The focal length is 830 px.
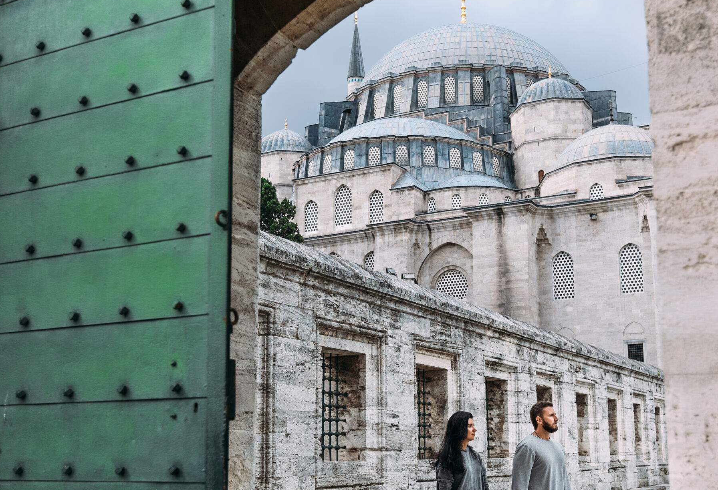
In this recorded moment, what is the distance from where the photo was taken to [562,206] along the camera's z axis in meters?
37.1

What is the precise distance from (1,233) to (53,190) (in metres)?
0.28

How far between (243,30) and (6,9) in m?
1.34

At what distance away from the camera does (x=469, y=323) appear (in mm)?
11131

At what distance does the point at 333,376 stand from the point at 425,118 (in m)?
44.5

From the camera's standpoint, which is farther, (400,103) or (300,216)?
(400,103)

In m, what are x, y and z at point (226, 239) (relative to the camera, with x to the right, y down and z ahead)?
(-0.40, -0.02, 2.61)

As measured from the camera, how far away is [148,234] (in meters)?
2.75

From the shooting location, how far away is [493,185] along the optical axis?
142ft

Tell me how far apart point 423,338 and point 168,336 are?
748cm

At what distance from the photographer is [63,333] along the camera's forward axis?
113 inches

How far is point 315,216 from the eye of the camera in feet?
150

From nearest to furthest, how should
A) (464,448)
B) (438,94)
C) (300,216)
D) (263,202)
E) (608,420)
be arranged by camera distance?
(464,448) → (608,420) → (263,202) → (300,216) → (438,94)

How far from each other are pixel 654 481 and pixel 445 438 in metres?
15.9

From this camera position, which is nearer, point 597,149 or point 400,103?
point 597,149

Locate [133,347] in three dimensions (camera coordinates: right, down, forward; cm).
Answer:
(-71, 33, 269)

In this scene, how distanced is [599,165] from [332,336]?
3280cm

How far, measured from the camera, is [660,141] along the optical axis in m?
2.08

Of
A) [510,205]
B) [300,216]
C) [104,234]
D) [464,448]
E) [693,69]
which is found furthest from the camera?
[300,216]

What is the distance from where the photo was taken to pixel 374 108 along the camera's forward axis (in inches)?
2236

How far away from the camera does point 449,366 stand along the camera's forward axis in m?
10.7

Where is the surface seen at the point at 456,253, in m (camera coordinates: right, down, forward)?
(4.63, 0.40, 39.31)

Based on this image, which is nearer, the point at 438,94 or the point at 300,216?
the point at 300,216
